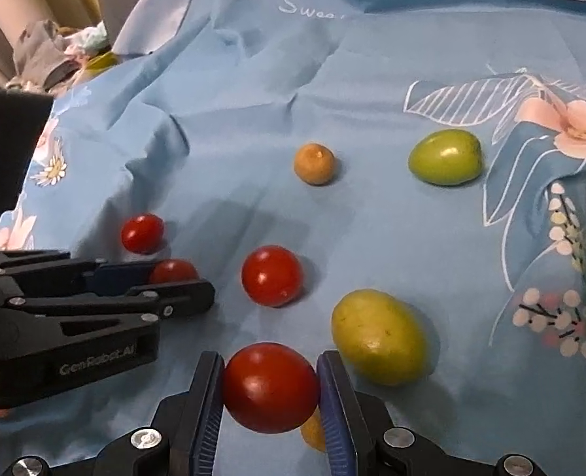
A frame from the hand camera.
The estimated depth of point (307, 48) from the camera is 36cm.
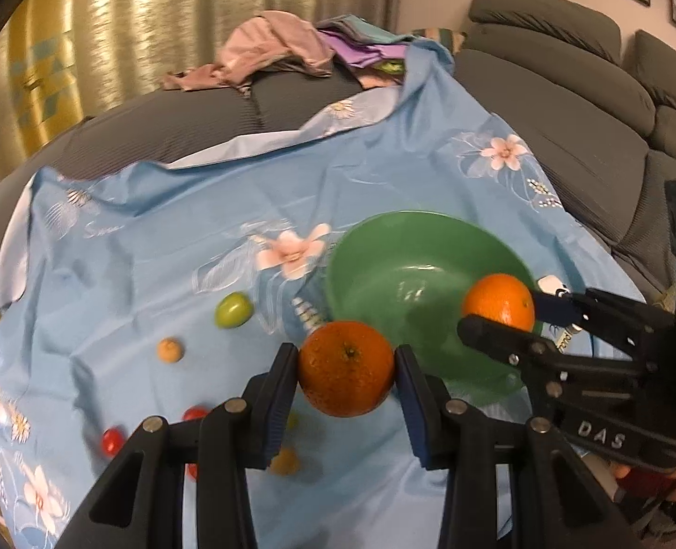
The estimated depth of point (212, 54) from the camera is 70cm.
